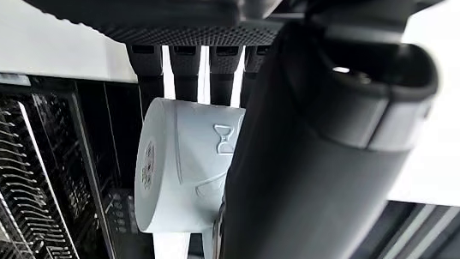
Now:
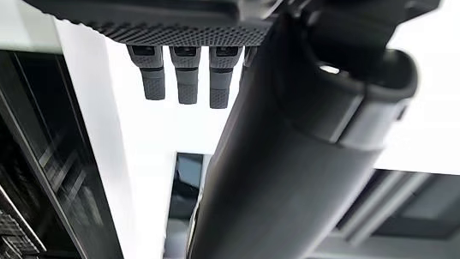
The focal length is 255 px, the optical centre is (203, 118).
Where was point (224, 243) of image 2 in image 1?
on the gripper
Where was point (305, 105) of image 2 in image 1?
on the gripper
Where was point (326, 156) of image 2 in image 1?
on the gripper
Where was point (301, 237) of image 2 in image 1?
on the gripper
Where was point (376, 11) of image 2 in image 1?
on the gripper
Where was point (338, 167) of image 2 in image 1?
on the gripper
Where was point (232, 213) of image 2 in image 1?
on the gripper
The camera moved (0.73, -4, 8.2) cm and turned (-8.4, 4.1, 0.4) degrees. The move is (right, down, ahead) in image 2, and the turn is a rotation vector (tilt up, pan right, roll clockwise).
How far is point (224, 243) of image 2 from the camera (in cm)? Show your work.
Match in image 1: it moves with the camera, so can't triangulate
Depth by eye ≈ 6.3 cm
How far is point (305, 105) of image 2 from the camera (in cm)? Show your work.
Match in image 1: it moves with the camera, so can't triangulate
Depth by eye ≈ 4.5 cm
